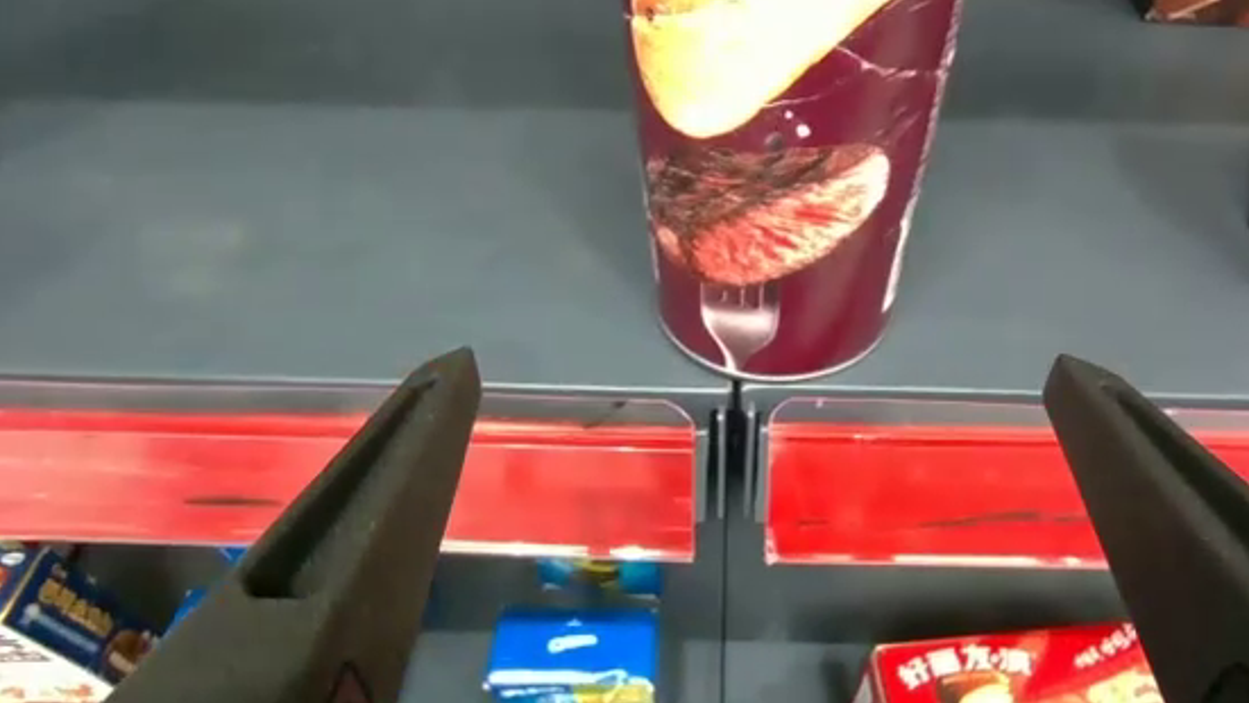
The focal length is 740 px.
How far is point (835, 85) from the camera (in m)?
0.134
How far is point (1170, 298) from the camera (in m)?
0.212
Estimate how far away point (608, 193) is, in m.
0.245
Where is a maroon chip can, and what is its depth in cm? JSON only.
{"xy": [799, 171], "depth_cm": 14.8}
